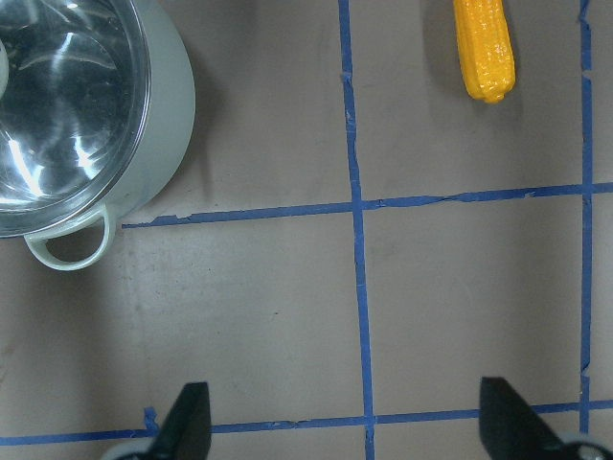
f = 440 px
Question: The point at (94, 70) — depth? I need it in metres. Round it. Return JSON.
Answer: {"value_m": 0.40}

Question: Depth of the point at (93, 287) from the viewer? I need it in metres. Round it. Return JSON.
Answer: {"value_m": 0.47}

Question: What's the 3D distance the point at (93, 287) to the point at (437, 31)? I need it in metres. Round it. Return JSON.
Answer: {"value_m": 0.44}

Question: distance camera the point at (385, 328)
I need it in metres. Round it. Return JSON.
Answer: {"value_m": 0.47}

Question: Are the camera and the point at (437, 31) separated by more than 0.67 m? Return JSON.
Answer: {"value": false}

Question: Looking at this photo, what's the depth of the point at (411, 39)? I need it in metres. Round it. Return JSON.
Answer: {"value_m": 0.44}

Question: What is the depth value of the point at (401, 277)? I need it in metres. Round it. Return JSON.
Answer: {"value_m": 0.47}

